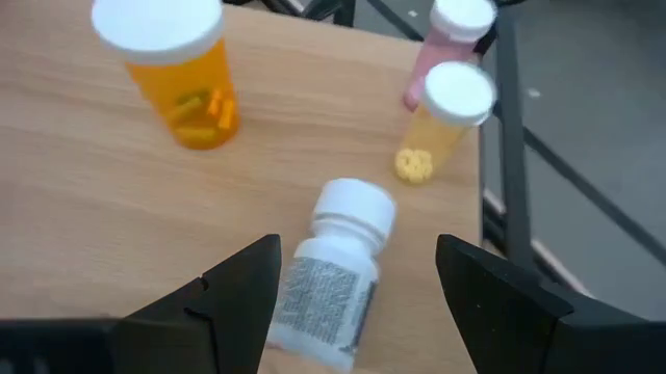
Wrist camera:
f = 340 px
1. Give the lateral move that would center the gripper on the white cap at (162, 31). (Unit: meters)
0.070 m left
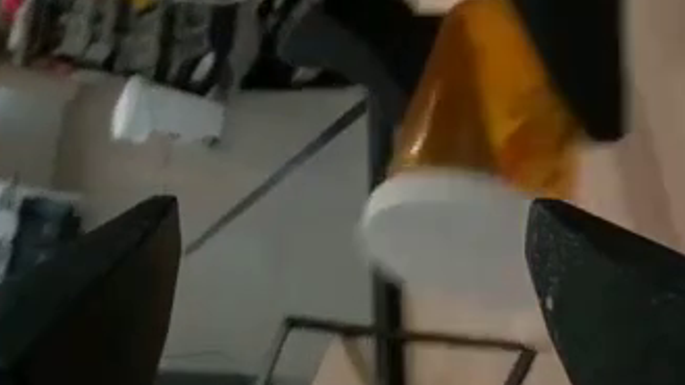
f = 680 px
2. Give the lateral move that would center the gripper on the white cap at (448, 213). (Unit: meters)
0.018 m right
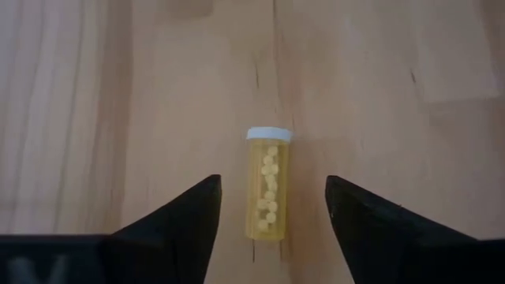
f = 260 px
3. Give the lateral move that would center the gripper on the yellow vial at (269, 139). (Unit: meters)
0.001 m left
